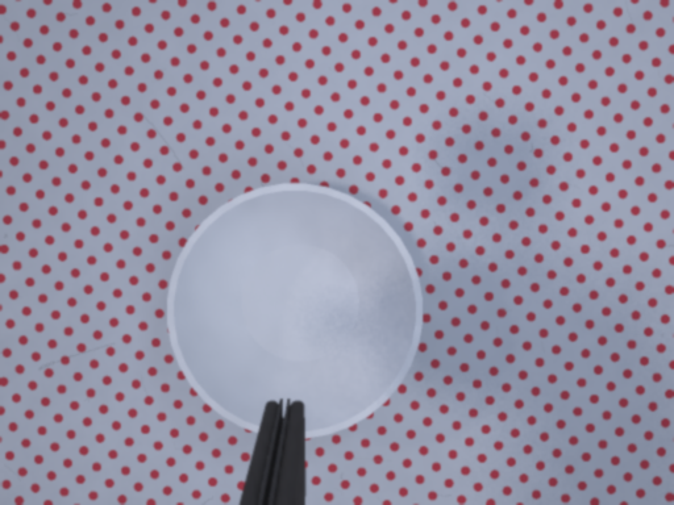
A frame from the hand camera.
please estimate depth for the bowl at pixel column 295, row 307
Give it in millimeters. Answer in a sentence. Seen from the camera, the bowl at pixel column 295, row 307 lies at a depth of 239 millimeters.
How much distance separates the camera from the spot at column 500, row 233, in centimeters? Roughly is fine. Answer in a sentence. The spot at column 500, row 233 appears at a camera distance of 24 centimeters.
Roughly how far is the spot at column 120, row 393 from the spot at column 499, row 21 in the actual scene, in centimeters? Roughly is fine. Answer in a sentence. Between the spot at column 120, row 393 and the spot at column 499, row 21, the distance is 27 centimeters.
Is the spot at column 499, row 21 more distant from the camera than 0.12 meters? yes
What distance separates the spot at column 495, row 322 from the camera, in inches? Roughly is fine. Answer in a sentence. From the viewpoint of this photo, the spot at column 495, row 322 is 10 inches away.
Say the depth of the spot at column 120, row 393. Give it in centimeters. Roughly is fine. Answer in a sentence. The spot at column 120, row 393 has a depth from the camera of 24 centimeters.
